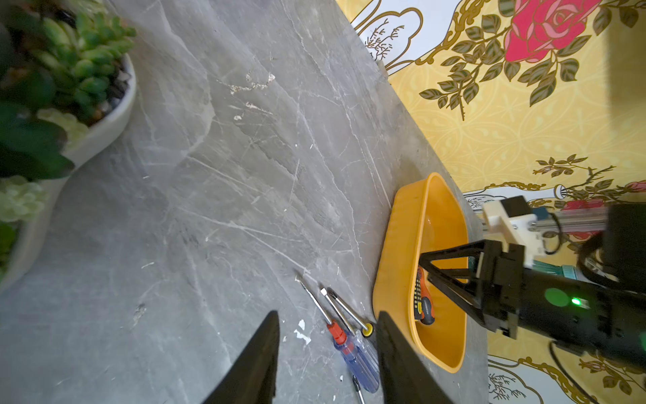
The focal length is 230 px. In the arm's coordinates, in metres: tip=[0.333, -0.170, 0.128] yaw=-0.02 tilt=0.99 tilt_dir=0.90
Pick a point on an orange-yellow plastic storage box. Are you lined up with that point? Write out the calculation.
Orange-yellow plastic storage box: pixel (436, 230)
Spot straight below the gripper: (221, 292)
Offset right in the image: about 0.394 m
Offset up in the image: about 0.076 m
Image right, in the arm's axes = (cos(yaw), sin(yaw)) = (cos(-0.02), sin(-0.02)) = (1.000, -0.020)
Image up, in the arm's axes = (-sin(yaw), cos(yaw)) = (0.020, 1.000)
Move = offset right * image right + offset up * image up = 0.394 * (1.000, -0.020) + 0.076 * (0.020, 1.000) = (0.396, 0.068) m
Target = tip + move = (0.333, -0.170) + (0.396, 0.068) = (0.729, -0.102) m
Length of the move = sqrt(0.396^2 + 0.068^2) = 0.402 m
Lined up (within 0.02 m)? 0.402 >= 0.02, so no
